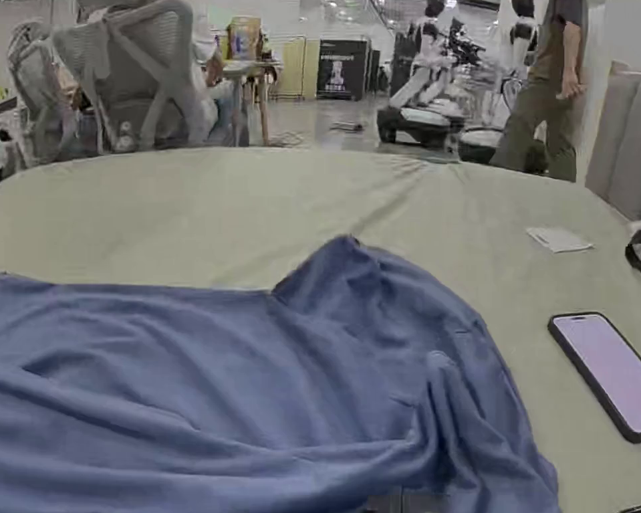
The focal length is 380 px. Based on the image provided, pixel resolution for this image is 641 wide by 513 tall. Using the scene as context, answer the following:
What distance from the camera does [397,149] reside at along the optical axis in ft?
11.18

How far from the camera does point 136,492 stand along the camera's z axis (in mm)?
168

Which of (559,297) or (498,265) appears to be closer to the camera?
(559,297)

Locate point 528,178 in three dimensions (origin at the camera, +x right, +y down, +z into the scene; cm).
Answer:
(51.5, -21.9, 86.4)

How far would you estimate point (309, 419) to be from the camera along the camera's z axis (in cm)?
23.8

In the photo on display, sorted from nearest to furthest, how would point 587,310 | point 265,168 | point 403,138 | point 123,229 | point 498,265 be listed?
1. point 587,310
2. point 498,265
3. point 123,229
4. point 265,168
5. point 403,138

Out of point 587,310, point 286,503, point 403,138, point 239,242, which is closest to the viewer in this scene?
point 286,503

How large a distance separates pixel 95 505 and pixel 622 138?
1.07 metres

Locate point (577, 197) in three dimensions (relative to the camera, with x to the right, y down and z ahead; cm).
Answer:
(58.6, -16.3, 75.0)

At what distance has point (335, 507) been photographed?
0.17 metres

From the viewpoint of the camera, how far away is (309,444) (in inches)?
8.63

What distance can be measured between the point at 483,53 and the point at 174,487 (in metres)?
2.94

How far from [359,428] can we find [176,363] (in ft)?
0.52

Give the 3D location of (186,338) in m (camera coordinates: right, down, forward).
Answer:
(-0.119, 0.066, 0.320)

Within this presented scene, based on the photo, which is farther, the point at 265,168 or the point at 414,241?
the point at 265,168

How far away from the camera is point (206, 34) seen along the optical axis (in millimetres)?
1123

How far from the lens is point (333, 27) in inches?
253.25

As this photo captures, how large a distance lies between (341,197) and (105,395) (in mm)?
487

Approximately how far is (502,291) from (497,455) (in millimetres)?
247

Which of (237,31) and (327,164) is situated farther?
(237,31)

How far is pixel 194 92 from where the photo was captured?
119.1cm

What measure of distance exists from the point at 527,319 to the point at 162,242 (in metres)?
0.47

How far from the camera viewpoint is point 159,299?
371 mm
